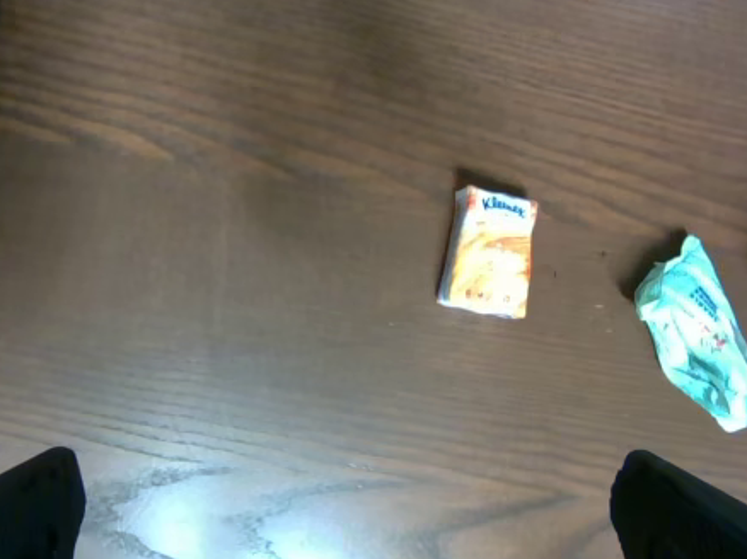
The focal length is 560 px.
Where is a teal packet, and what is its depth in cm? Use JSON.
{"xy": [708, 360], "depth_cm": 34.7}
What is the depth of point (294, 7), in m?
0.36
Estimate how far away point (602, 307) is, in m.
0.38
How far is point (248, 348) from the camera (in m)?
0.34
